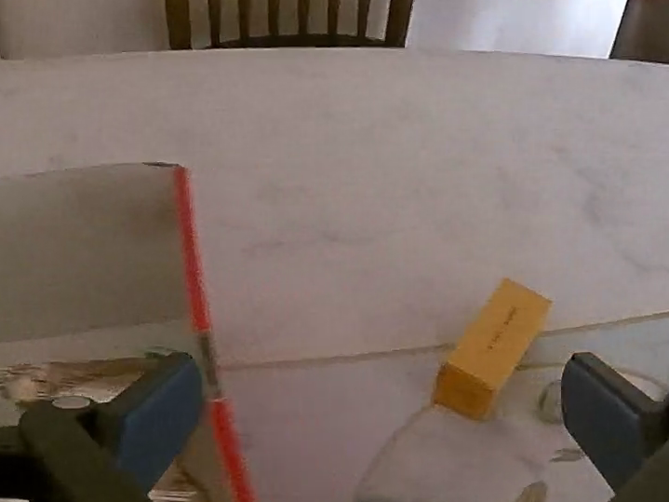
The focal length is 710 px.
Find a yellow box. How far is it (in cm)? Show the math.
Location: (474, 373)
Edge pixels: (464, 334), (516, 366)
Size in pixels = sqrt((516 - 464)^2 + (366 - 334)^2) = 61 px
Actual size: about 2.7 cm
Distance = focal length * actual size / size in pixels = 710 * 2.7 / 61 = 31.4 cm
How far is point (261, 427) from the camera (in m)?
0.29
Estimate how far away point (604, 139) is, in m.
0.47
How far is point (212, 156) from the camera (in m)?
0.41
